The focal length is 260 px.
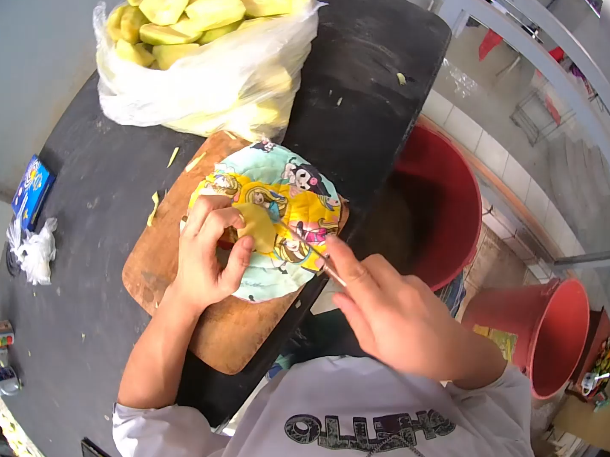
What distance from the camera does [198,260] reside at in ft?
0.81

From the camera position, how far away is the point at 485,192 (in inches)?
38.49

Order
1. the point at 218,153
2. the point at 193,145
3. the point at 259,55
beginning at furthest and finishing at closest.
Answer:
the point at 193,145, the point at 218,153, the point at 259,55

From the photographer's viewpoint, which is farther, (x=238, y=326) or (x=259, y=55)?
(x=238, y=326)

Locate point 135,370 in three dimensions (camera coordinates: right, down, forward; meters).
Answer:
(-0.215, 0.185, 0.247)

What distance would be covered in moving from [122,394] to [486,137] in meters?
1.60

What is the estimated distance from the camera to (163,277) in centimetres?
32.5

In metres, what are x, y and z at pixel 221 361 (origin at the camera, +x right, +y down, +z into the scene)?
(-0.110, 0.179, 0.306)

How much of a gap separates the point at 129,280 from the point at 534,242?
154.4 cm

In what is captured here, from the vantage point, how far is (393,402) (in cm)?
26.8

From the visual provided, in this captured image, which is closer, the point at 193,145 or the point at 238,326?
the point at 238,326

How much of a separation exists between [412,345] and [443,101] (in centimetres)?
138.1

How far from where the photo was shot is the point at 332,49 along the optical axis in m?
0.42

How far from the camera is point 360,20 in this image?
427 mm

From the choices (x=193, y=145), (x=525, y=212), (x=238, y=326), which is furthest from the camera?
(x=525, y=212)

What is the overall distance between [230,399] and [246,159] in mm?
360

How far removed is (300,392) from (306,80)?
1.650ft

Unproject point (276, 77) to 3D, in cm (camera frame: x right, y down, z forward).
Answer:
(-3.5, -19.8, 30.1)

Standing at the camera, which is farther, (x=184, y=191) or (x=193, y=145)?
(x=193, y=145)

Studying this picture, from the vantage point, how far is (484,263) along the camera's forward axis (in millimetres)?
1057

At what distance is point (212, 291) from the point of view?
0.867 feet

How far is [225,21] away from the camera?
0.875ft

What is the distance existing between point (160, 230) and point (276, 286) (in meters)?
0.19
